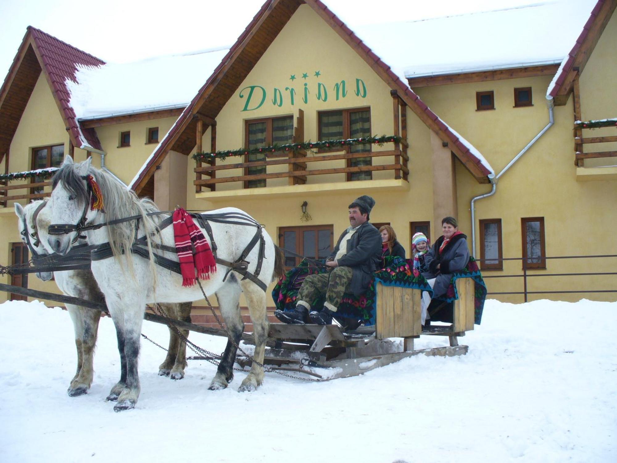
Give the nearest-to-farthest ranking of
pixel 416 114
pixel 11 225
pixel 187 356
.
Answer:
pixel 187 356 → pixel 416 114 → pixel 11 225

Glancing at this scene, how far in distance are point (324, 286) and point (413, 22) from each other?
13.3 meters

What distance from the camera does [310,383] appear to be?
241 inches

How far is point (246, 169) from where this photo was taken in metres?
15.4

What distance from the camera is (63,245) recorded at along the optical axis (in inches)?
191

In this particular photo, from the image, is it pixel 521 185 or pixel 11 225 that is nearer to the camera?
pixel 521 185

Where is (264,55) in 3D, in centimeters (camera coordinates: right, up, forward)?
(-118, 471, 1559)

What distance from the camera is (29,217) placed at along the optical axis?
662cm

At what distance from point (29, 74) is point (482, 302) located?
16.6 metres

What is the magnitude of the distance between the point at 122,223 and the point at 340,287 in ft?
7.96

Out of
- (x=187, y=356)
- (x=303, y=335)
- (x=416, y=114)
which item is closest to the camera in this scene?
(x=303, y=335)

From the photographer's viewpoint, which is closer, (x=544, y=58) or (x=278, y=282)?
(x=278, y=282)

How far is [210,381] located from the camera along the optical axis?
6.32m

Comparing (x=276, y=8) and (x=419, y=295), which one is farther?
(x=276, y=8)

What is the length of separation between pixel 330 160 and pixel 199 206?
13.0 ft

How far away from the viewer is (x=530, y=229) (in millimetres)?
13602

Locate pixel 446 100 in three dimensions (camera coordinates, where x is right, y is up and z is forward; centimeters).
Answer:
(338, 321, 1428)

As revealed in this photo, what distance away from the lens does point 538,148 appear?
13.4m

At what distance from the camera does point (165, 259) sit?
528cm

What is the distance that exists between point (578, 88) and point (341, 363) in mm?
9494

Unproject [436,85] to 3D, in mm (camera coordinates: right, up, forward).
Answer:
(3108, 3550, 14164)

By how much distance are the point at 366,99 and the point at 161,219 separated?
32.5ft

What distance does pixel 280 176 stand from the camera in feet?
46.5
